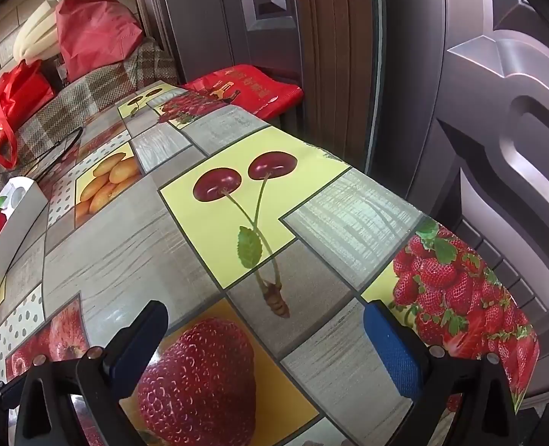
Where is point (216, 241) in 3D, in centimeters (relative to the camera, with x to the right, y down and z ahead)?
(-3.7, 1.1, 14.5)

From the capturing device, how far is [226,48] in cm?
58.9

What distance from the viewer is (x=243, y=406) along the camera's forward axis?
0.280 feet

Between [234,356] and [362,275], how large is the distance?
7.9 cm

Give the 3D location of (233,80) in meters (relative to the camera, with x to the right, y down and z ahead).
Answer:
(-0.113, -0.412, 0.574)

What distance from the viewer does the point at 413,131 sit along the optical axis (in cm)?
32.7

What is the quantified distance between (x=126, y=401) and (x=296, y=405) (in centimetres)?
9.6

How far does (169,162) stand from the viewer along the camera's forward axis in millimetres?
210

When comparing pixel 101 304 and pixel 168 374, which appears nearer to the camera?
pixel 168 374

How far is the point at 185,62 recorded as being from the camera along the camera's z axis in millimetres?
554

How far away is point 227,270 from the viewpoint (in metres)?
0.131

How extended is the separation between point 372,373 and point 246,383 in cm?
6.1

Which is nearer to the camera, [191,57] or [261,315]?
[261,315]

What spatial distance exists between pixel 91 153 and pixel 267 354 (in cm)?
37.9

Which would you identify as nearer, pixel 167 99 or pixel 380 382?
pixel 380 382

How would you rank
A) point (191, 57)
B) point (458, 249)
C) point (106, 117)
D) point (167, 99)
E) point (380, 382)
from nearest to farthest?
point (380, 382), point (458, 249), point (167, 99), point (106, 117), point (191, 57)

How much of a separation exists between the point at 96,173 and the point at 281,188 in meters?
0.245

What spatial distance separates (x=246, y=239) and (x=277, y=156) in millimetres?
83

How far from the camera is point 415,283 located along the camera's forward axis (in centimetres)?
10.9

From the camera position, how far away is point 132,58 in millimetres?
434

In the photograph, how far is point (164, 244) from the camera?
0.149 metres

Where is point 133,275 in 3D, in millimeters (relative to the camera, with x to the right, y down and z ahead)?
(-96, 35, 136)

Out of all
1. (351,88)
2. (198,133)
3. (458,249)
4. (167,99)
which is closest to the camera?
(458,249)
